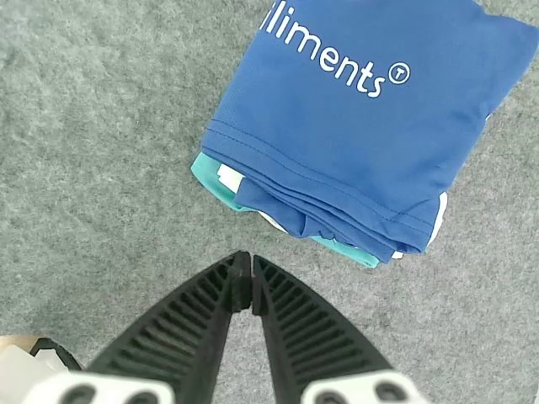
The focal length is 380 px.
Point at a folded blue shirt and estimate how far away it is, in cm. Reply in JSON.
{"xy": [362, 125], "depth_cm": 22.9}
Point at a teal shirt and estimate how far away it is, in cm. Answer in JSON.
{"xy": [220, 181], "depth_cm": 24.0}
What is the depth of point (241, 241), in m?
0.281
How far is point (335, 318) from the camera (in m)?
0.100
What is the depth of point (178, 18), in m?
0.242
